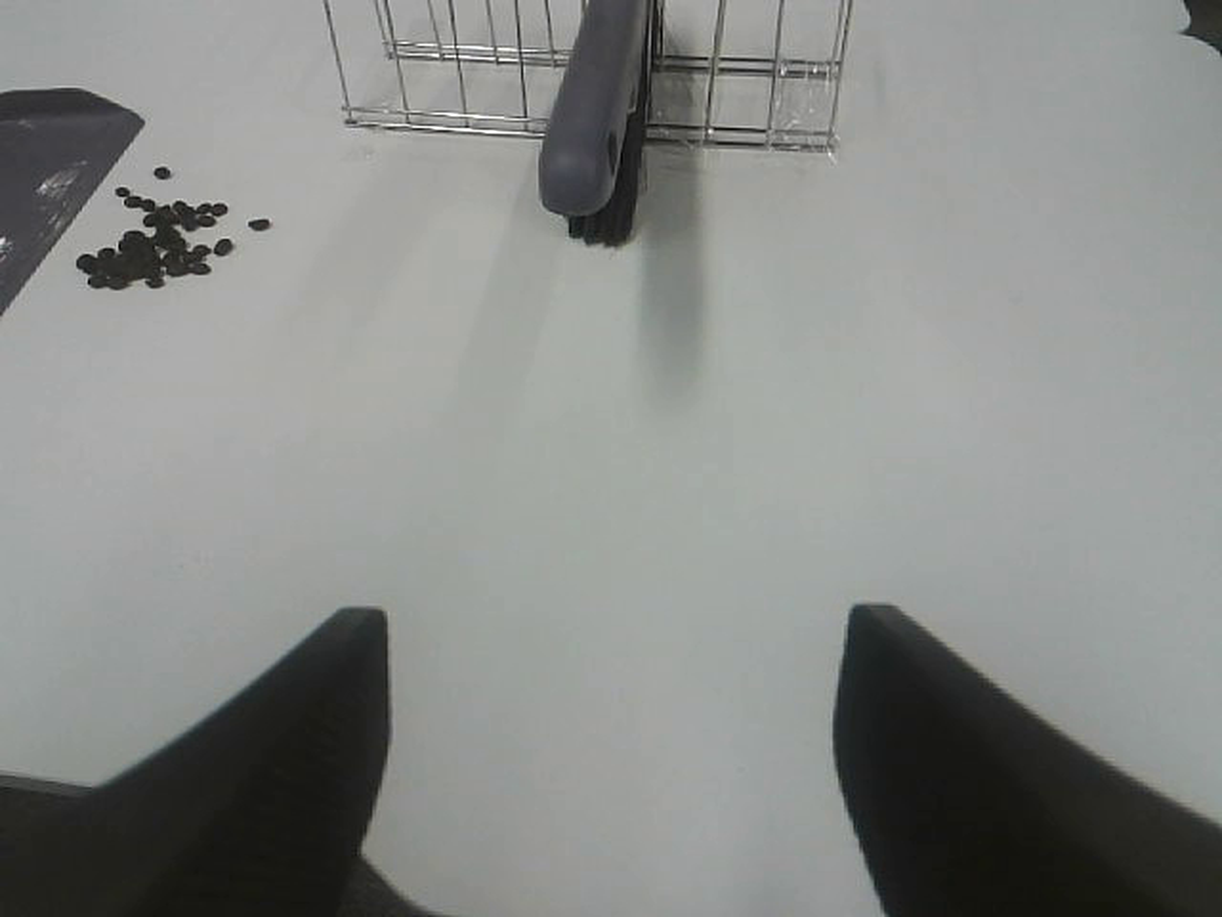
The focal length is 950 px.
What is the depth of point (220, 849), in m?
0.070
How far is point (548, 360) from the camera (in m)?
0.464
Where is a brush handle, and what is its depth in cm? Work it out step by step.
Position in the image: (596, 100)
Endpoints: (557, 95), (629, 113)
Size in the image = √((629 - 557)² + (113 - 95)²) = 74 px
True size ≈ 2.8 cm
Distance = focal length × true size / size in the image = 950 × 2.8 / 74 = 35.9 cm
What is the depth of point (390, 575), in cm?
38.9
